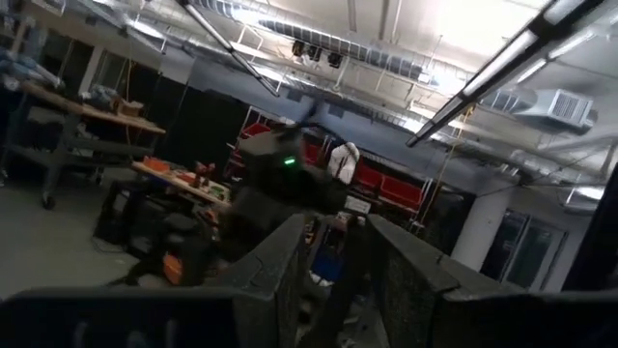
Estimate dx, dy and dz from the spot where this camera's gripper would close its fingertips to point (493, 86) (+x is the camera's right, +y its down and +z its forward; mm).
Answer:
(1349, -689, 2195)

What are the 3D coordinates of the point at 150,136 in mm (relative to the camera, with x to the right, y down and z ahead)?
(-2081, -515, 4018)

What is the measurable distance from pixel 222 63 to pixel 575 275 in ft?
17.729

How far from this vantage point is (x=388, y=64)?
3.735 meters

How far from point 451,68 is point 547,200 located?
2.672 meters

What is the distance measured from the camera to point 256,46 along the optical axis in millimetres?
4740

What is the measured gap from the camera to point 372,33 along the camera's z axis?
3730 millimetres

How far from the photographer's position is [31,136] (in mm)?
3247

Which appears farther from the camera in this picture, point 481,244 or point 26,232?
point 481,244

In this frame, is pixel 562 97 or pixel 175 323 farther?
pixel 562 97

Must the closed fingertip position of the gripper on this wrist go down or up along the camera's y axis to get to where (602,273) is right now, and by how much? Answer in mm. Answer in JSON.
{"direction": "down", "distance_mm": 141}

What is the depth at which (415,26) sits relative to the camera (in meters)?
3.299

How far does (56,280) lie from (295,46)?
13.040 feet

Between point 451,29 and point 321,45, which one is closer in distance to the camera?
point 451,29

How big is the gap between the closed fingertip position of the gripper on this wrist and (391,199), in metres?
4.015

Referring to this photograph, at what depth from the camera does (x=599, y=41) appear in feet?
8.420

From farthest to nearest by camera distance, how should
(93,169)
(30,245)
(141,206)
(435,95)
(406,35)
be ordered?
1. (435,95)
2. (93,169)
3. (406,35)
4. (141,206)
5. (30,245)

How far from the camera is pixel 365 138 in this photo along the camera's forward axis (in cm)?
496.2

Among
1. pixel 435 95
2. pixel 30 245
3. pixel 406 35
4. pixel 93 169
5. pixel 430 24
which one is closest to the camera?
pixel 30 245

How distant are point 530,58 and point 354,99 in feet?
9.774

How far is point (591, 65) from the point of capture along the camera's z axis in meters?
2.828

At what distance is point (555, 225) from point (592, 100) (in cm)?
212.7

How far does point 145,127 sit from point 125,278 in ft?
6.764

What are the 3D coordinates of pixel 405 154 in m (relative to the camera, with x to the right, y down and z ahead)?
(1.466, -0.351, 4.883)

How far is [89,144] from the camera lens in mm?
3369

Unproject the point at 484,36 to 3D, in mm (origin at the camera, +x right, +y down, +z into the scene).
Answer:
(1651, -1338, 2952)

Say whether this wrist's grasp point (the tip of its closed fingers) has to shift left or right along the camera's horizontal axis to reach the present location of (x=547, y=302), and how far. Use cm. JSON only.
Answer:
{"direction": "right", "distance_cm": 1.8}
